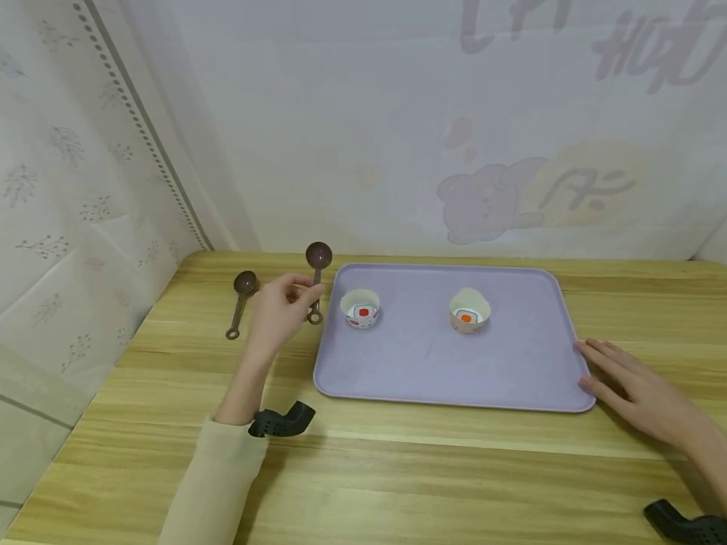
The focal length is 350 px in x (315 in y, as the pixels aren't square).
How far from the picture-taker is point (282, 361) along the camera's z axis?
1.722 feet

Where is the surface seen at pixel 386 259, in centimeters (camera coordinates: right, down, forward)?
(4.3, -2.7, 66.0)

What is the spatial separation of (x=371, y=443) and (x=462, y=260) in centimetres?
37.8

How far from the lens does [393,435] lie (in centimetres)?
44.3

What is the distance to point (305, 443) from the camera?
0.45 meters

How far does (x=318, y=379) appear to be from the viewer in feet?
1.64

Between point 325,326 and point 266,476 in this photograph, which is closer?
point 266,476

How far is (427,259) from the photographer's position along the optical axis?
66.1 cm

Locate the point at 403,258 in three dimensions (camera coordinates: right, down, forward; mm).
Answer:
(76, -30, 664)

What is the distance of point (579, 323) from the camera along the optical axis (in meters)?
0.54

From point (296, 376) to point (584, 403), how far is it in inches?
15.26

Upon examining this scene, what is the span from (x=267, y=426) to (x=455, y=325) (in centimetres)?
30.8

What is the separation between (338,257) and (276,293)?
25.4 cm

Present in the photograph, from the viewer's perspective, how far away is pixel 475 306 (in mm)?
537

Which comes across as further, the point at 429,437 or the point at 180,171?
the point at 180,171

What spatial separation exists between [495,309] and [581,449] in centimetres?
23.2

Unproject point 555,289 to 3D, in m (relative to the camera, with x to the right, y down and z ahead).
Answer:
(0.318, 0.032, 0.577)

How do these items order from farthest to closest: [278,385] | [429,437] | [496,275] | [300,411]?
[496,275] > [278,385] > [429,437] > [300,411]

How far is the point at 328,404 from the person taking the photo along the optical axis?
0.47 meters

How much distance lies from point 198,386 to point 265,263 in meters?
0.26

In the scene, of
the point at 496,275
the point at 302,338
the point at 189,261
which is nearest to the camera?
the point at 302,338

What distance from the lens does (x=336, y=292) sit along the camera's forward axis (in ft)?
1.97

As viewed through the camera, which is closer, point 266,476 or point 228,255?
point 266,476
